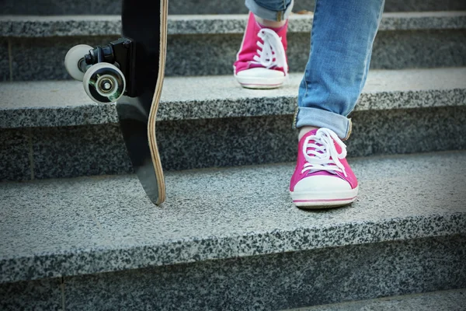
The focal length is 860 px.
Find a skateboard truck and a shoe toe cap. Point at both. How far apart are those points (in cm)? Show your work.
Skateboard truck: pixel (103, 69), depth ≈ 121.8 cm
Shoe toe cap: pixel (322, 183), depth ≈ 125.1 cm
Offset in the image plane ≈ 35.3 cm
Depth offset = 125.1 − 121.8 = 3.3 cm
Total distance = √(offset in the image plane² + depth offset²) = √(35.3² + 3.3²) = 35.5 cm
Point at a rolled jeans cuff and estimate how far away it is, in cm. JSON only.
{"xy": [323, 120], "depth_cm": 129.2}
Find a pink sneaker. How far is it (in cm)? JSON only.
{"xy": [322, 172], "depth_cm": 127.1}
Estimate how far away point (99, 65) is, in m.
1.215
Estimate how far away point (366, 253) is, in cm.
126.7
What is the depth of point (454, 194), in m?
1.322
